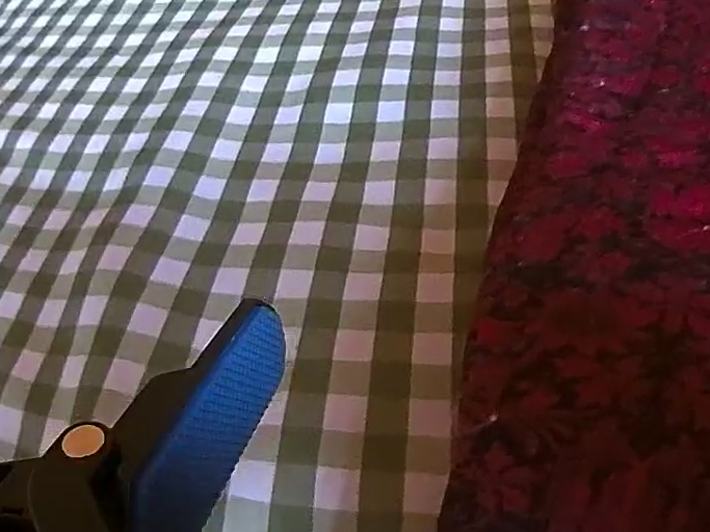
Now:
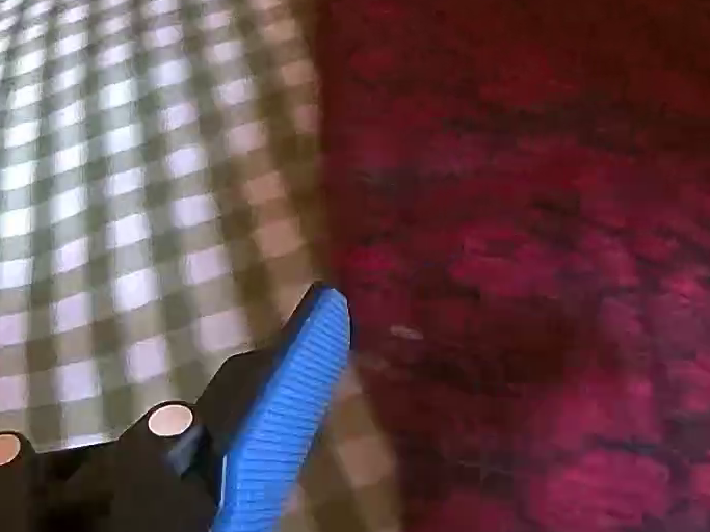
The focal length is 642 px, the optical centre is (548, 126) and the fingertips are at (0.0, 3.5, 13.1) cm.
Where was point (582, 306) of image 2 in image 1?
[656, 431]
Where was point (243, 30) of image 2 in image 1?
[466, 95]
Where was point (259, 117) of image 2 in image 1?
[454, 178]
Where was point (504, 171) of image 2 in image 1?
[635, 294]
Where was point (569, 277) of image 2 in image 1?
[654, 403]
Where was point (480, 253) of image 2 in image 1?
[586, 356]
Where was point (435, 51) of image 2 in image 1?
[617, 168]
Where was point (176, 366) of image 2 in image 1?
[305, 358]
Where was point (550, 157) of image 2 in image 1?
[681, 294]
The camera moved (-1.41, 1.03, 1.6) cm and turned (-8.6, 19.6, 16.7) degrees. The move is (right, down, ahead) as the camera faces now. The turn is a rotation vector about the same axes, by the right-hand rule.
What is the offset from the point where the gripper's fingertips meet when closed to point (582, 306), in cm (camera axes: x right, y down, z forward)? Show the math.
Same point in image 1: (656, 431)
Lens distortion: too large to triangulate
Depth by eye: about 13.5 cm
Right of the camera = (x - centre x) * depth / focal length = (582 - 548) * 13.5 / 642 = 0.7 cm
Down from the camera = (y - centre y) * depth / focal length = (306 - 126) * 13.5 / 642 = 3.8 cm
From the fingertips = (right, down, depth) - fingertips = (0.7, 3.8, 13.5) - (0.0, 3.5, 13.1) = (0.7, 0.3, 0.4) cm
Between the fingers? yes
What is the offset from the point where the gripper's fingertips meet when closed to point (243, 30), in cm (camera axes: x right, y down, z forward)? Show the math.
Same point in image 1: (466, 95)
Lens distortion: too large to triangulate
Depth by eye: about 27.1 cm
Right of the camera: about -14.1 cm
Down from the camera: about -4.5 cm
From the fingertips = (right, down, depth) - fingertips = (-14.1, -4.5, 27.1) - (0.0, 3.5, 13.1) = (-14.1, -8.0, 14.0) cm
Between the fingers? no
